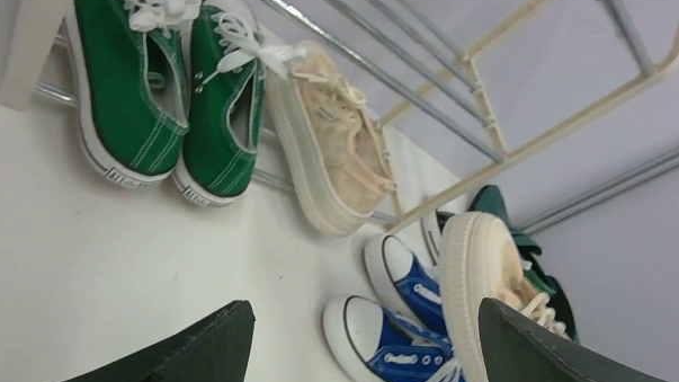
> Can you tell me which way the gripper should slide sideways to avoid the green sneaker at x=122, y=25?
Right.
> Which direction, right or left, would a robot push the blue sneaker at x=396, y=360 to get it to the green sneaker at x=122, y=25?
Left.
> Image question: is the blue sneaker at x=396, y=360 up or down from the beige sneaker at x=341, y=177?
Down.
> To place the green sneaker at x=122, y=25 at the beige sneaker at x=341, y=177, which direction across the image would it travel, left or right?
Right.
